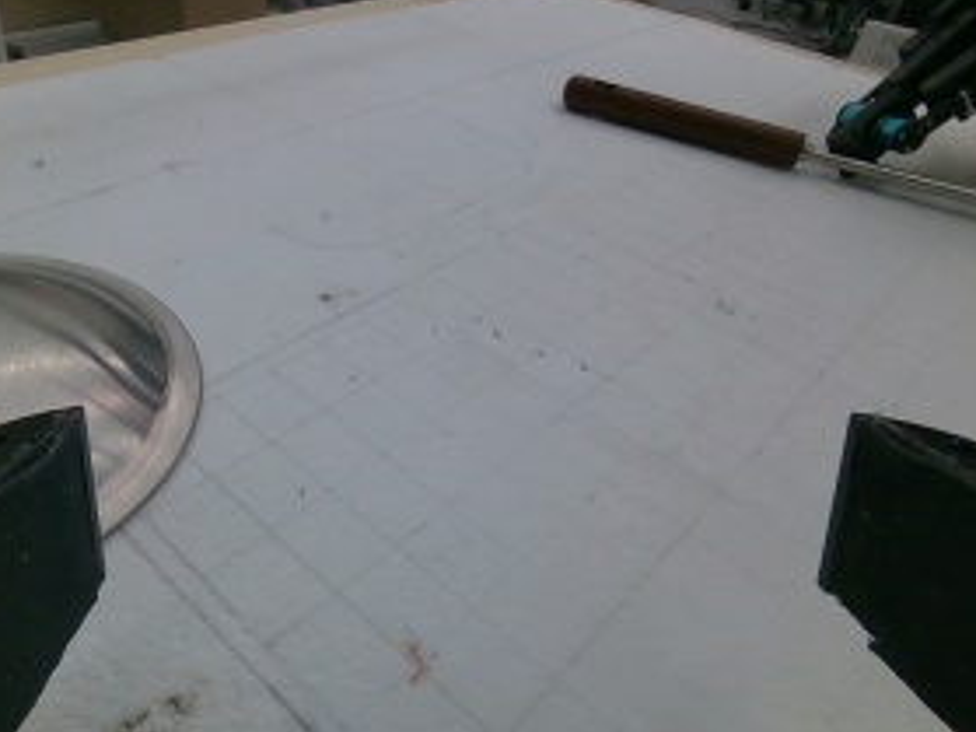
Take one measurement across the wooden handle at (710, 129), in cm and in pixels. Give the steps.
Real size ≈ 13.0 cm
Endpoints: (564, 92), (801, 153)
Size in the image = √((801 - 564)² + (153 - 92)²) = 245 px
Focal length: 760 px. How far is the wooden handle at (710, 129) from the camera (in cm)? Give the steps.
Depth = focal length × real size / size in the image = 760 × 13.0 / 245 = 40.3 cm
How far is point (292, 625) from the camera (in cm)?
16.6
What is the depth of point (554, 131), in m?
0.417
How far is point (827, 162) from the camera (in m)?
0.397
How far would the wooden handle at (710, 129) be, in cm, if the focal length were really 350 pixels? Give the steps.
Depth = focal length × real size / size in the image = 350 × 13.0 / 245 = 18.6 cm
